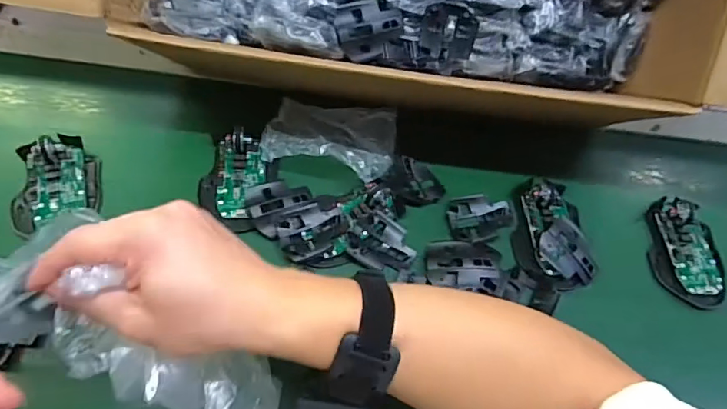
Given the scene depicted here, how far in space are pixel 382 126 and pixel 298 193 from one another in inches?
4.44

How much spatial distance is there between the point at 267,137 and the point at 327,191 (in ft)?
0.271

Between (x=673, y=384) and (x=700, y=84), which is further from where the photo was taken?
(x=673, y=384)

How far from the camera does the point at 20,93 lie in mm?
519

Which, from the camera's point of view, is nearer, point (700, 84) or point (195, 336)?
point (195, 336)

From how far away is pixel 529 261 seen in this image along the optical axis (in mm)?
478

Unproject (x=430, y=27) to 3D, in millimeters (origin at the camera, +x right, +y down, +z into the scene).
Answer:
(66, -175, 482)

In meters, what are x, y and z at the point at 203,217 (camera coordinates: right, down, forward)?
(-0.094, 0.008, 0.286)

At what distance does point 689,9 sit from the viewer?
430 mm

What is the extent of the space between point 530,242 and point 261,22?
0.328 metres

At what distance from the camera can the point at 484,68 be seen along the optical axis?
49.0cm

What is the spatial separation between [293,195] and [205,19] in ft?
0.576

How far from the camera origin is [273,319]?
0.267m

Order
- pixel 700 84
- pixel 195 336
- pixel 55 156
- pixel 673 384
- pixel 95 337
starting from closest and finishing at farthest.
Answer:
pixel 195 336 → pixel 95 337 → pixel 700 84 → pixel 55 156 → pixel 673 384

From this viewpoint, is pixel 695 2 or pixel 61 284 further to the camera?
pixel 695 2

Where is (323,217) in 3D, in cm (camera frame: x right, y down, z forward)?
(-3.7, 1.2, 46.1)

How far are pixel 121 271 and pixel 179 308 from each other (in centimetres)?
3.8

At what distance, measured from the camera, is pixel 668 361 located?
546 mm

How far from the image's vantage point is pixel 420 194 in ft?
1.655

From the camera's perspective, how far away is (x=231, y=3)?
1.527ft

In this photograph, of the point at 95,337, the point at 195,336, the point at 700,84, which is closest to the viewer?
the point at 195,336

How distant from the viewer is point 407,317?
0.283 m

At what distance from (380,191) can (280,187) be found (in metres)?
0.097
